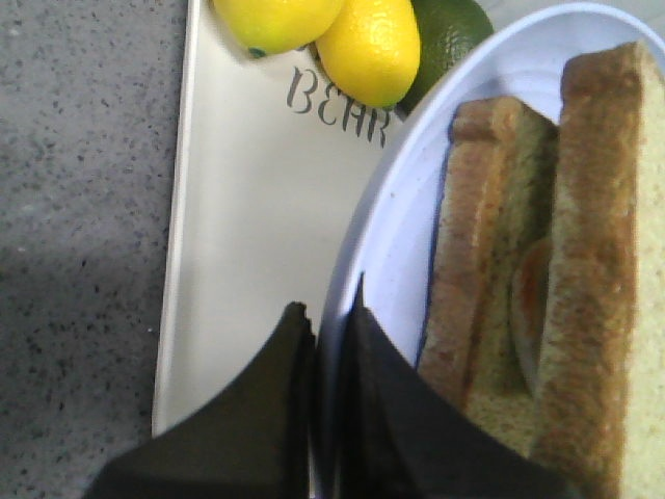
For this image, is point column 565, row 264 less than 5.2 centimetres away from the camera?
No
In this image, which is closer: point column 541, row 317 or point column 410, row 44?
Point column 541, row 317
Which is closest to the camera between point column 262, row 70 and point column 164, row 215?
Point column 164, row 215
Which of the two, point column 120, row 76 or point column 507, row 228, is further from the camera?
Point column 120, row 76
What is the true 3D distance from point column 410, row 44 to point column 565, row 264?
19.9 centimetres
